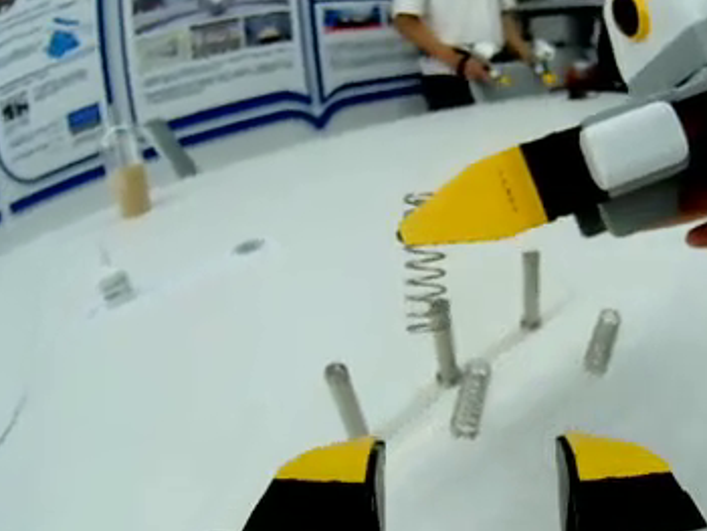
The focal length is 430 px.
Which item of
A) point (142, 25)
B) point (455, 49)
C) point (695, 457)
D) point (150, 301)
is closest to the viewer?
point (695, 457)

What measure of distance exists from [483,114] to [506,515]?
1187mm

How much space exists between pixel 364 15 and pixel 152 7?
3.990 ft

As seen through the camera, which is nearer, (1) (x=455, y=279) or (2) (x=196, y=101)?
(1) (x=455, y=279)

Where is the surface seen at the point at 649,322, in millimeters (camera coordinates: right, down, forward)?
(208, 45, 252)

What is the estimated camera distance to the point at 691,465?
0.148 meters

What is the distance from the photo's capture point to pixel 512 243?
404 millimetres

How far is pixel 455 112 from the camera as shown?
1.253 meters

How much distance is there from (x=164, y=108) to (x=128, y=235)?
152.2 cm

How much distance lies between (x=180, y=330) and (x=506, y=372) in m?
0.281

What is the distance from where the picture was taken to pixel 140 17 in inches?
64.42

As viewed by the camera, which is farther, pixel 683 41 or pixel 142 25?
pixel 142 25

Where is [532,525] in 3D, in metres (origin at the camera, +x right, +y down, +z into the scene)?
(0.072, 0.121, 0.156)

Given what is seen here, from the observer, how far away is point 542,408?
216 millimetres

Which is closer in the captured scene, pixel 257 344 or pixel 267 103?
pixel 257 344

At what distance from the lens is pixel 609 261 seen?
0.334m

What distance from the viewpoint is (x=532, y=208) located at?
0.389 ft

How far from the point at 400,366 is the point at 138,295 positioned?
331 millimetres

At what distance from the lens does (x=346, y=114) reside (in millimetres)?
2393

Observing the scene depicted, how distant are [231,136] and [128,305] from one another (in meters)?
1.881

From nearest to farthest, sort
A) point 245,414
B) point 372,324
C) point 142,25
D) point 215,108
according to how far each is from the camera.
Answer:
point 245,414
point 372,324
point 142,25
point 215,108

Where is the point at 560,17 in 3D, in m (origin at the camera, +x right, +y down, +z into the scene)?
(1.371, -1.772, 2.390)

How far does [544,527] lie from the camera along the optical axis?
0.153 m
